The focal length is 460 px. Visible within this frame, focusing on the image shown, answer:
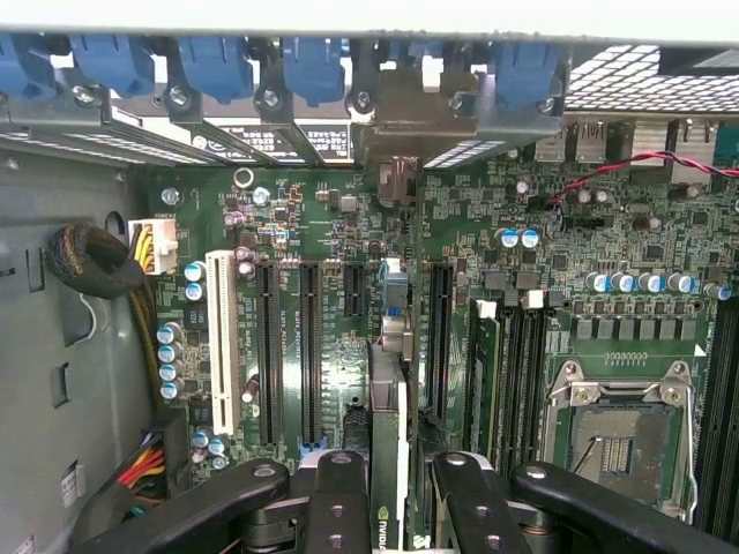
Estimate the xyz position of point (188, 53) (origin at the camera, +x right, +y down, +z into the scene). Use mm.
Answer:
(-34, -43, 84)

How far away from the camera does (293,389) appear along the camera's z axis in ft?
0.73

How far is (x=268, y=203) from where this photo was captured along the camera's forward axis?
0.689 ft

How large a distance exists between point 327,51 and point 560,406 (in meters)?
0.20

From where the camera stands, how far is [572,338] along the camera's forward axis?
0.22m

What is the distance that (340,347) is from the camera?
22.1 cm

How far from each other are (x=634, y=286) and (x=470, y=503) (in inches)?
6.89

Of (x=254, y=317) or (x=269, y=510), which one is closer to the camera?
(x=269, y=510)

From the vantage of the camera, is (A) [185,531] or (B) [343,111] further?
(B) [343,111]

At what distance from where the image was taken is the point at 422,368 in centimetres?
22.1

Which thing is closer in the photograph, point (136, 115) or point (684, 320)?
point (136, 115)

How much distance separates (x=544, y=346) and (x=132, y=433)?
0.653ft

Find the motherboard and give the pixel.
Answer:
(576, 230)

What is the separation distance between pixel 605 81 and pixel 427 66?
70 mm

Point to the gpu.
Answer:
[392, 394]

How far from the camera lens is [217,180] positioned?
207 millimetres

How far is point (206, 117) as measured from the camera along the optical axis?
10.2 cm

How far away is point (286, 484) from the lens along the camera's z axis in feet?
0.31

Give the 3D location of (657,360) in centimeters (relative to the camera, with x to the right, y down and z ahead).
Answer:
(14.5, 3.9, 22.6)
